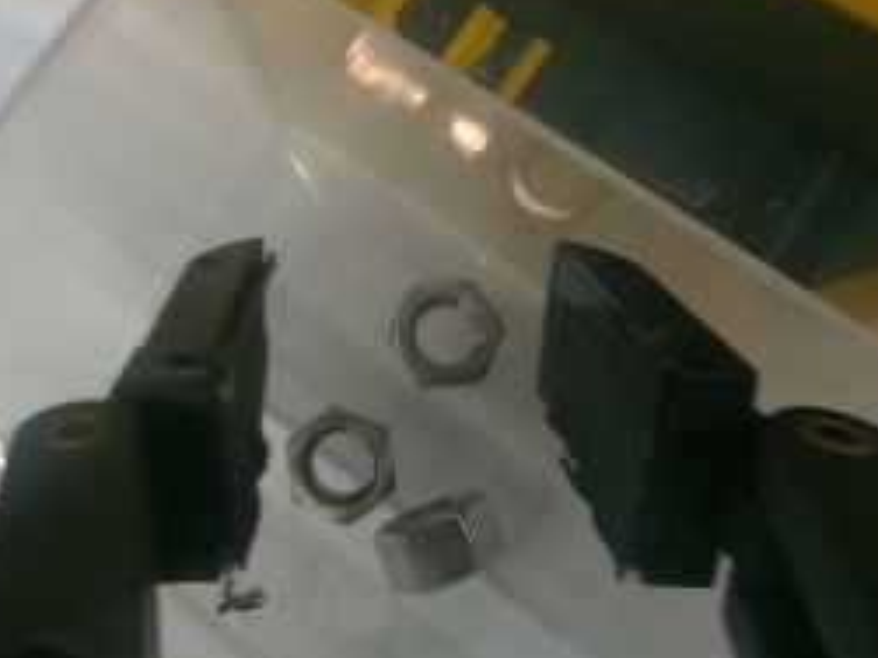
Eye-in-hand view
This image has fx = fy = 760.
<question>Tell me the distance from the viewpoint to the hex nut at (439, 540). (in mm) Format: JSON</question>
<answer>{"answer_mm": 136}</answer>
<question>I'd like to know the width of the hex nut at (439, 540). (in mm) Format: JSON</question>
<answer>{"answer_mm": 14}</answer>
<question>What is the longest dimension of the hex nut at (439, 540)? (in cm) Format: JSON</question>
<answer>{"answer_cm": 2.2}</answer>
